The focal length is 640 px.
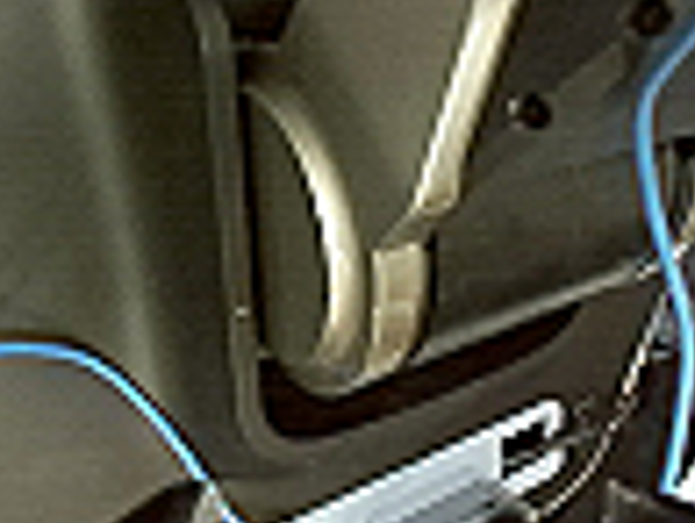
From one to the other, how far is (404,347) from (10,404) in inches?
5.59

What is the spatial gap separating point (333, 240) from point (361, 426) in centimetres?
12.6

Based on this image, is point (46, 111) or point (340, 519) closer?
point (46, 111)

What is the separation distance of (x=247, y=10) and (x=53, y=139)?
105mm

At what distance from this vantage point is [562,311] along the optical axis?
0.356 metres

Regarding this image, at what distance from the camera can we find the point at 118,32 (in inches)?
8.16

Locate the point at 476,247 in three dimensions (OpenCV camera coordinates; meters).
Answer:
(0.039, -0.004, 0.203)

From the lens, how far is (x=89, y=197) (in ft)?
0.726

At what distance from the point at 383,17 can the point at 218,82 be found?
0.059 m

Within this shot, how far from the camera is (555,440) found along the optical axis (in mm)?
400

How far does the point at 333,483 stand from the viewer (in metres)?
0.319

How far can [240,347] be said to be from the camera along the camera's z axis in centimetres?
23.6

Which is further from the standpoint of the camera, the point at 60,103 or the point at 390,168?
the point at 60,103

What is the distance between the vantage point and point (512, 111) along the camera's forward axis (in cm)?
16.2

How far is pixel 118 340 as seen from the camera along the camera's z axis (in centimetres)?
23.9

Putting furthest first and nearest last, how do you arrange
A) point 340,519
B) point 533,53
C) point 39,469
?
1. point 340,519
2. point 39,469
3. point 533,53

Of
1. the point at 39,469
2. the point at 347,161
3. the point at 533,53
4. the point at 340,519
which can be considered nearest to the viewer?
the point at 533,53

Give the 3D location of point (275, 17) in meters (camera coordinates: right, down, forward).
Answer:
(-0.031, -0.106, 0.276)

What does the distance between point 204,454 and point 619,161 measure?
7.74 inches

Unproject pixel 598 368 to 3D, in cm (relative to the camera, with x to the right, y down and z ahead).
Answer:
(15.6, 6.7, 41.8)

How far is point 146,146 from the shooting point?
0.717 ft

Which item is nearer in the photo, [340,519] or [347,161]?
[347,161]

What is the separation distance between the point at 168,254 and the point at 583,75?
0.492ft
